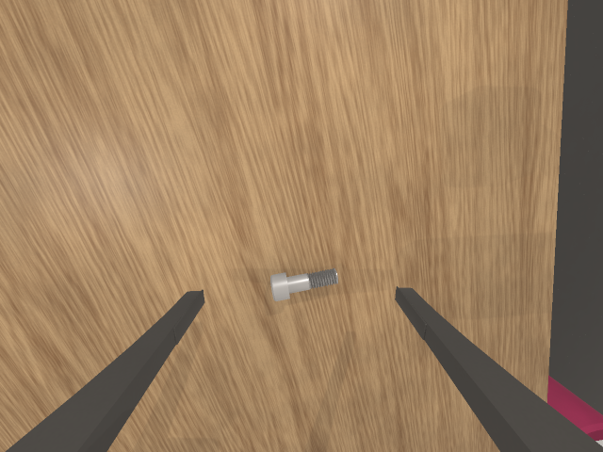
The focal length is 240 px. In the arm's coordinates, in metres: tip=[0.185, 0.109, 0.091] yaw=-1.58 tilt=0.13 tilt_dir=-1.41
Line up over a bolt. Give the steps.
Bolt: pixel (301, 282)
Where the gripper would land: (293, 268)
Offset right in the picture ≈ 0.003 m
Offset up in the picture ≈ -0.004 m
Picture right, in the arm's axes = (cos(yaw), sin(yaw)) = (cos(-1.58), sin(-1.58)) = (-0.009, -1.000)
Picture up, in the arm's axes = (-sin(yaw), cos(yaw)) = (1.000, -0.009)
Move = offset right × picture right + offset up × picture up = 0.003 × (-0.009, -1.000) + (-0.004) × (1.000, -0.009) = (-0.004, -0.003) m
Goal = tip + move = (0.185, 0.109) + (-0.004, -0.003) = (0.181, 0.106) m
Distance to move = √((-0.004)² + (-0.003)²) = 0.005 m
Lined up before moving (within 0.02 m)? 0.005 < 0.02, so yes
